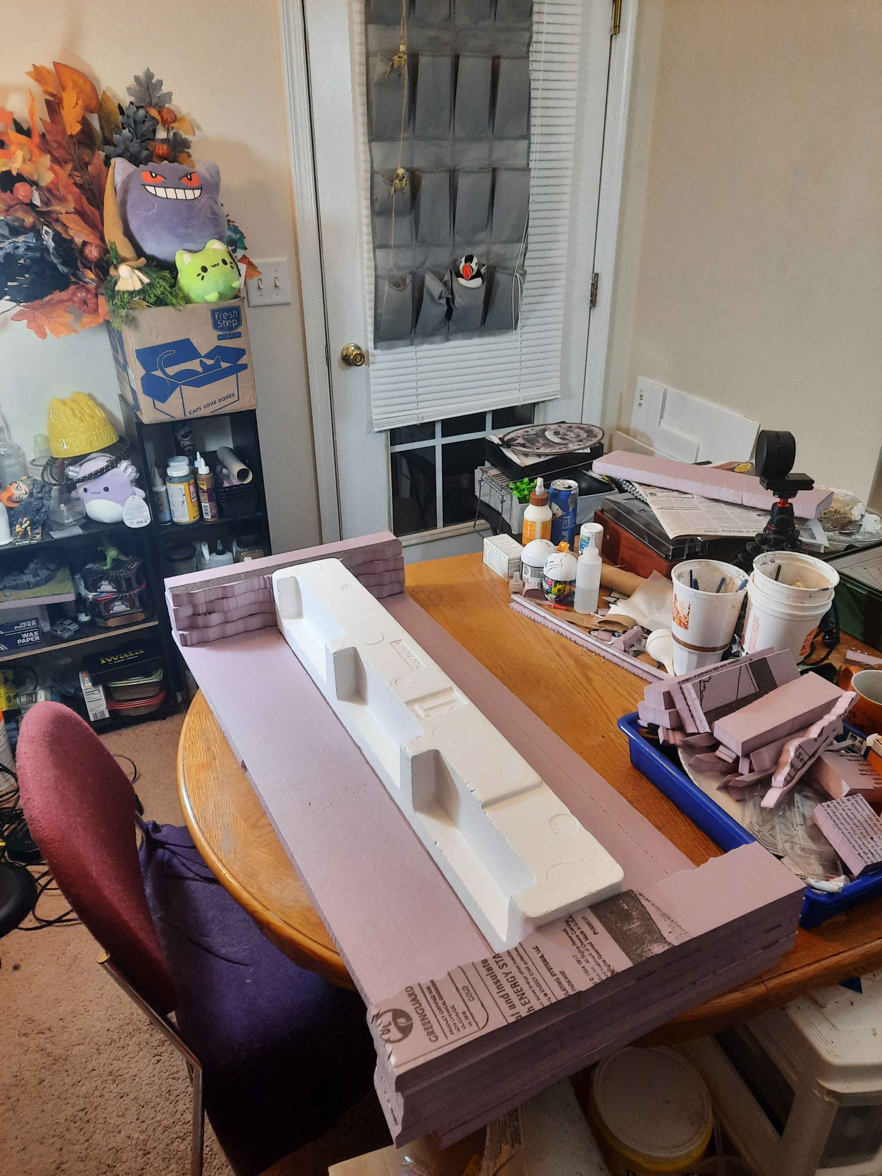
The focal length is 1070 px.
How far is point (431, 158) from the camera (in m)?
2.850
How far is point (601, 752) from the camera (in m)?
1.702
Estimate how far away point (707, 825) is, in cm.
154.6
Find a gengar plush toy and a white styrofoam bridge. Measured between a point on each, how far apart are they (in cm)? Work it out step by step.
Gengar plush toy: pixel (169, 206), depth ≈ 243.7 cm
White styrofoam bridge: pixel (442, 759), depth ≈ 146.7 cm
Difference in the image plane ≈ 127.0 cm
Depth difference = 243.7 - 146.7 = 97.0 cm
Distance = √(difference in the image plane² + depth difference²) = √(127.0² + 97.0²) = 159.8 cm
